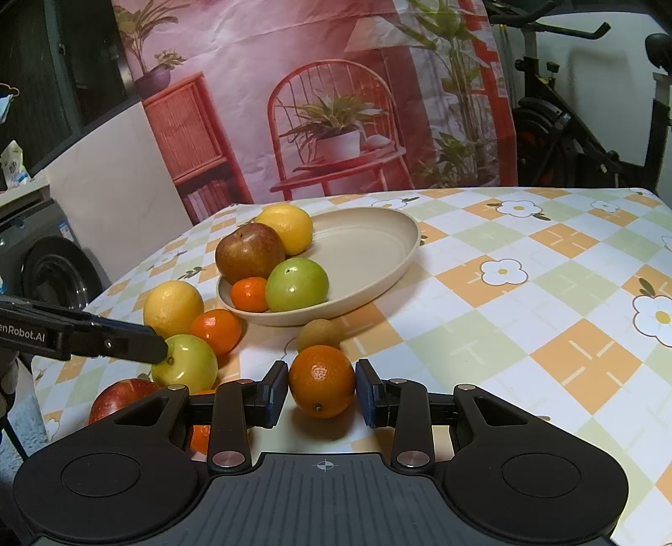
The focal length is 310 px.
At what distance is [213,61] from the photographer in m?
0.69

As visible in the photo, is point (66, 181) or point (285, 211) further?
point (66, 181)

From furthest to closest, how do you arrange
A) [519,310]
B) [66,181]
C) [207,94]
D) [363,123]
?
[66,181] → [363,123] → [207,94] → [519,310]

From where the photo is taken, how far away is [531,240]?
242mm

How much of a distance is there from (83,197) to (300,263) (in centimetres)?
136.7

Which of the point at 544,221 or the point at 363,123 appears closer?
the point at 544,221

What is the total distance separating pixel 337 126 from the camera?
87.4 cm

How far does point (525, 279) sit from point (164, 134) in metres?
0.97

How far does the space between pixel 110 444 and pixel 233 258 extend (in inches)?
9.11

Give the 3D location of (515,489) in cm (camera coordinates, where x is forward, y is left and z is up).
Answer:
(4.0, -3.5, -3.5)

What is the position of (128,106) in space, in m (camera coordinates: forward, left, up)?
(0.925, 0.785, 0.761)

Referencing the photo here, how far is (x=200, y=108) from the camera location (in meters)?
0.76

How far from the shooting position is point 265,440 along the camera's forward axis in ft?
0.53

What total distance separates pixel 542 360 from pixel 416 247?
0.13m

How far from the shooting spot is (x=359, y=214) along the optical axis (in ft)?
1.15

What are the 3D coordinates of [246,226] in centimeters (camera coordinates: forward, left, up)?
(29.3, 7.3, 6.5)

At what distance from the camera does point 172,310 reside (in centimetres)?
24.5

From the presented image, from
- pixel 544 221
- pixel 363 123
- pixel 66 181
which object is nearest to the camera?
pixel 544 221

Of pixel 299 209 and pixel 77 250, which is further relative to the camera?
pixel 77 250

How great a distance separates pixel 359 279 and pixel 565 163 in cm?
115.4

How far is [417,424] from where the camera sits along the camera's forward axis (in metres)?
0.07

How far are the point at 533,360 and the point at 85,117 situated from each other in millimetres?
1760

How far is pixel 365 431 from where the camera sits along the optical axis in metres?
0.15
